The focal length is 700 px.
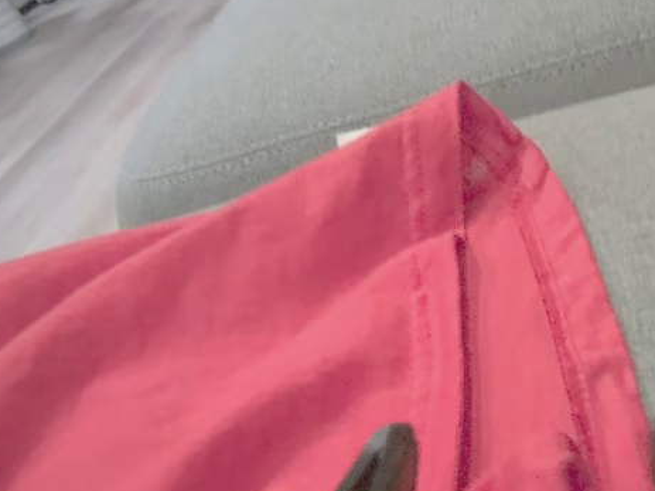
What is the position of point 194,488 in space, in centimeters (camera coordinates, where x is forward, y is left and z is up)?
(15.3, 2.8, -5.1)

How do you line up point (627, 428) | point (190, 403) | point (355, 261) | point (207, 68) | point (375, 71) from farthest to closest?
point (207, 68) → point (375, 71) → point (355, 261) → point (190, 403) → point (627, 428)

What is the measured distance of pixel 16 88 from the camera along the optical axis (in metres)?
2.67

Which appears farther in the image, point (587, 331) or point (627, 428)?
point (587, 331)

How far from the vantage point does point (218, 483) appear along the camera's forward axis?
15.4 cm

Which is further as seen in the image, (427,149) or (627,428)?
(427,149)

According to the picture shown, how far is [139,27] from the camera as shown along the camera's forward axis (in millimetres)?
2724

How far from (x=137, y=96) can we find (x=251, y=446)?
1973mm

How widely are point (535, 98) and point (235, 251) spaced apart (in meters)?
0.26

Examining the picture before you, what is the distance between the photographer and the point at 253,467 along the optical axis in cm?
15.6

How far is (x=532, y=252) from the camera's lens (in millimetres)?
183

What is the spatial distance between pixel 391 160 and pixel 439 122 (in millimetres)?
19

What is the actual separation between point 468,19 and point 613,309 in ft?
1.09

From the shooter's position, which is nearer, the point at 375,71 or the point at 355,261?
the point at 355,261

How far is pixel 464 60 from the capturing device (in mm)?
431

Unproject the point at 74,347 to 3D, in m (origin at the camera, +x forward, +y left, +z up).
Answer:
(0.198, 0.063, -0.027)

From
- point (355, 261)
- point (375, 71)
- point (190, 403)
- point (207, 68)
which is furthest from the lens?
point (207, 68)

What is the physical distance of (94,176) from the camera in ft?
5.45

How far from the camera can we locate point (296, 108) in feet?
1.55

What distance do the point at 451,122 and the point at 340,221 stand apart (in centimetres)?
4.5

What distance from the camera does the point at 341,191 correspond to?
21.3cm

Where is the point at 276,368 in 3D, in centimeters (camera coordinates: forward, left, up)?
(17.4, 1.2, -2.9)
